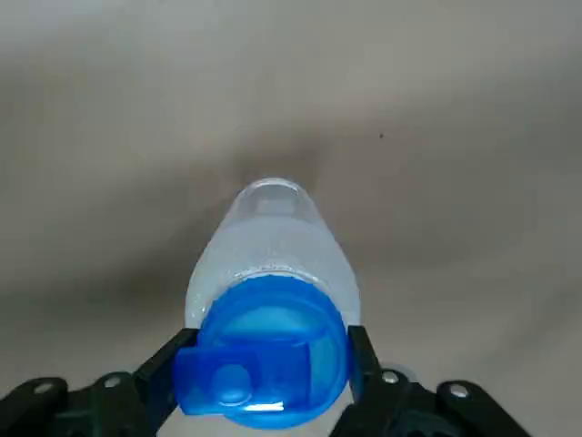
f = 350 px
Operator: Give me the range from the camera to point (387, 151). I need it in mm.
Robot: 373 mm
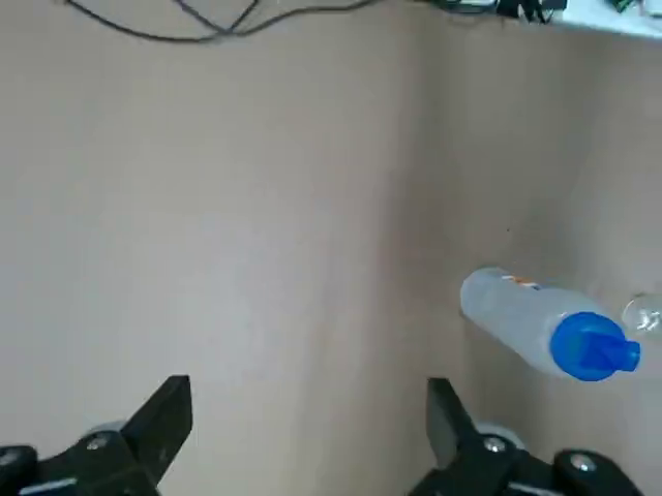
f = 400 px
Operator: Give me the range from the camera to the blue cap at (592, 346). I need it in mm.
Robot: 353 mm
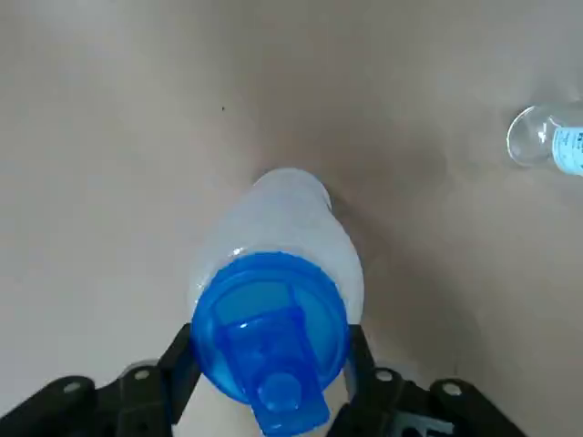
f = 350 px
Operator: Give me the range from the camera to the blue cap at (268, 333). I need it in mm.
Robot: 126 mm
